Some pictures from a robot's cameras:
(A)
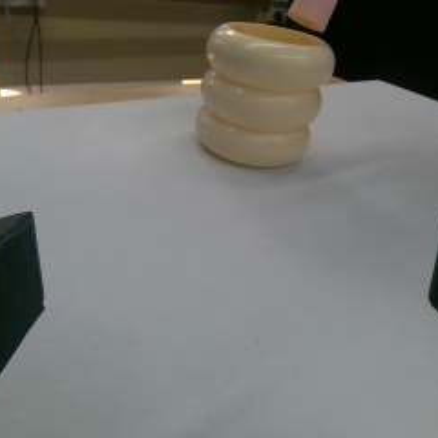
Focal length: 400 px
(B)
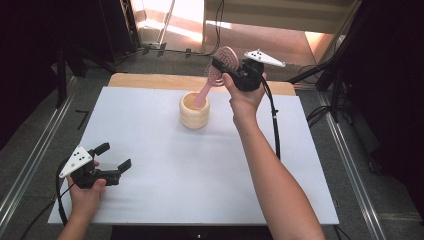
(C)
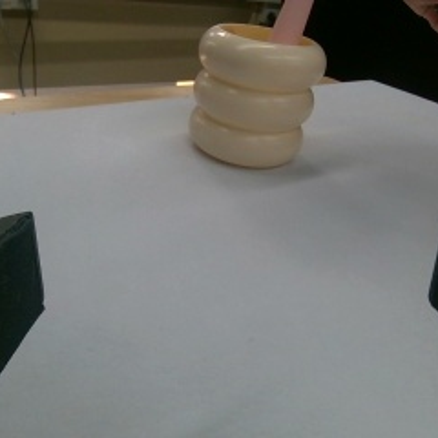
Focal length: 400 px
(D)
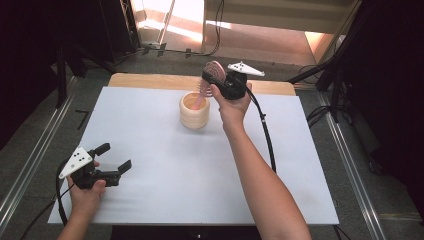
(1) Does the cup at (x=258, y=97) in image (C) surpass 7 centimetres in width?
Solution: yes
